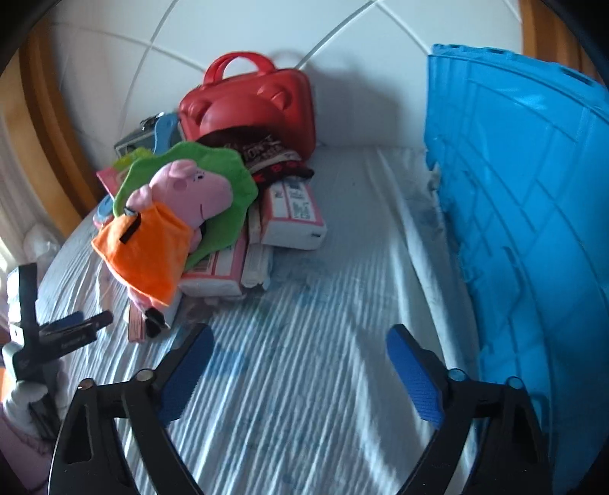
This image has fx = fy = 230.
Point (474,198) appears at a camera distance of 18.1 cm.
The distance from the camera to point (186,304) comes out to 31.0 cm.
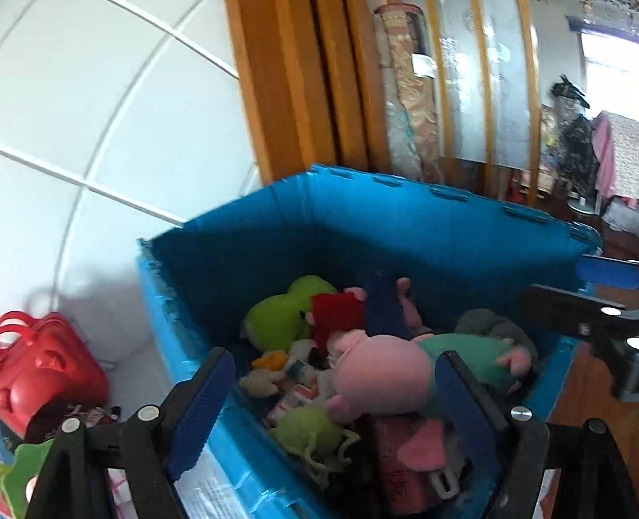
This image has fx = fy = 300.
Point (348,396) appears at a camera distance of 22.7 cm.
The distance from the camera to point (200,507) comes out to 31.0 cm.
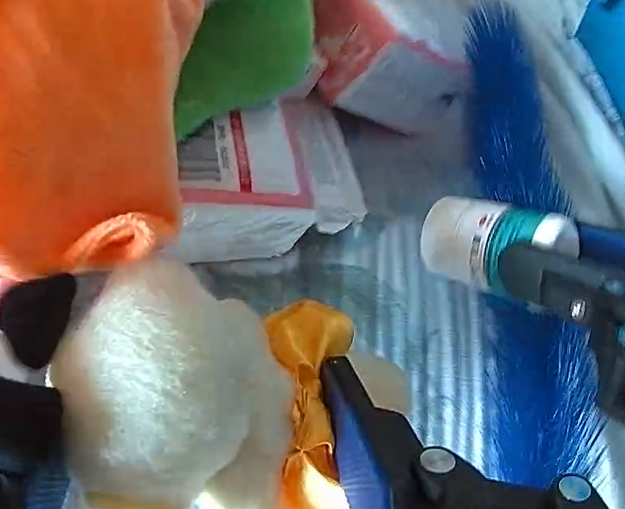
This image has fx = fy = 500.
Point (189,327) appears at a camera distance of 8.9 cm.
The distance from the camera to point (82,391) comes out to 8.0 cm.
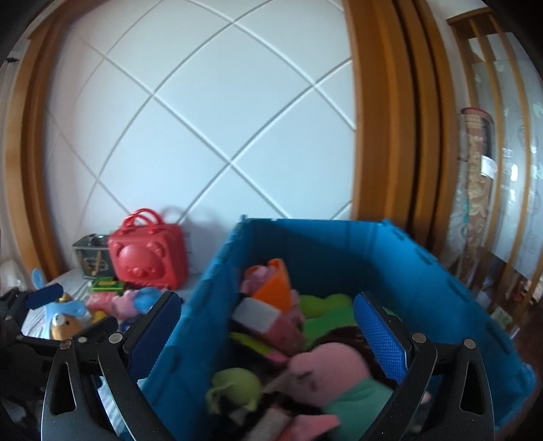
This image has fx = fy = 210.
Point (219,108) appears at a camera distance of 61.0 cm.
The distance from the camera to point (245,259) comes out to 45.1 cm.
